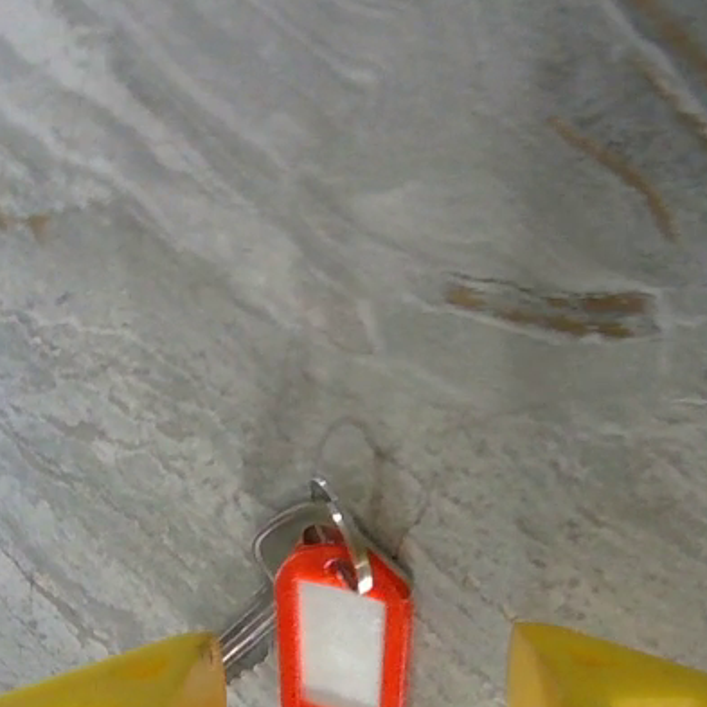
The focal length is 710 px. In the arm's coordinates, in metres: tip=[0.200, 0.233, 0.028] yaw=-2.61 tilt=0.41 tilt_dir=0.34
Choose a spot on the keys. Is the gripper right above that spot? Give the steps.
Keys: at (342, 657)
Where the gripper would land: (398, 607)
Offset right in the image ≈ -0.009 m
Offset up in the image ≈ -0.014 m
Image right, in the arm's axes = (cos(yaw), sin(yaw)) = (cos(-2.61), sin(-2.61)) = (-0.862, -0.507)
Image up, in the arm's axes = (-sin(yaw), cos(yaw)) = (0.507, -0.862)
Move = offset right × image right + offset up × image up = -0.009 × (-0.862, -0.507) + (-0.014) × (0.507, -0.862) = (0.001, 0.017) m
New position = tip + move = (0.200, 0.233) + (0.001, 0.017) = (0.201, 0.250) m
Distance to move = √(0.001² + 0.017²) = 0.017 m
Lined up (within 0.02 m)? 0.017 < 0.02, so yes
